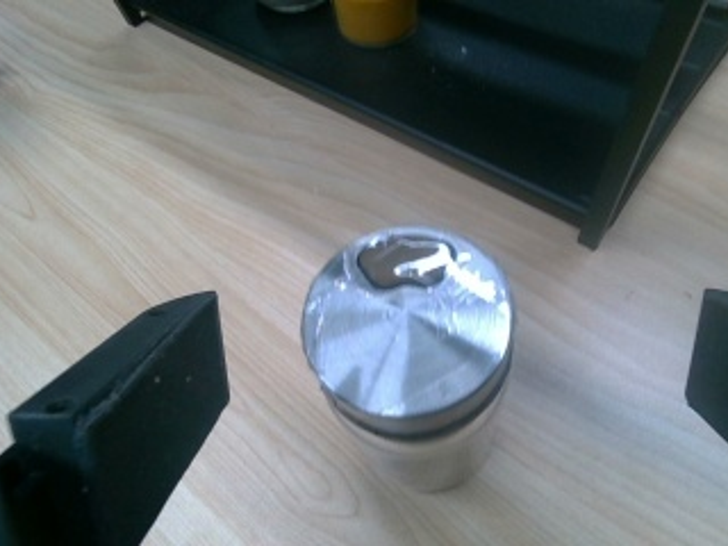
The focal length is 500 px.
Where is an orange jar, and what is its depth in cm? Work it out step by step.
Position in the image: (387, 28)
Edge pixels: (337, 23), (415, 23)
Size in the image = 415 − 337 = 78 px
Real size ≈ 5.4 cm
Distance = focal length × real size / size in the image = 500 × 5.4 / 78 = 34.6 cm
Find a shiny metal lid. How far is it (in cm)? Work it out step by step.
Position in the image: (408, 317)
Edge pixels: (303, 332), (510, 332)
Size in the image = 510 − 303 = 207 px
Real size ≈ 5.2 cm
Distance = focal length × real size / size in the image = 500 × 5.2 / 207 = 12.6 cm
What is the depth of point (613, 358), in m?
0.227
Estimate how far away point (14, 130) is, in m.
0.347
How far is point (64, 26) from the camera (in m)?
0.412
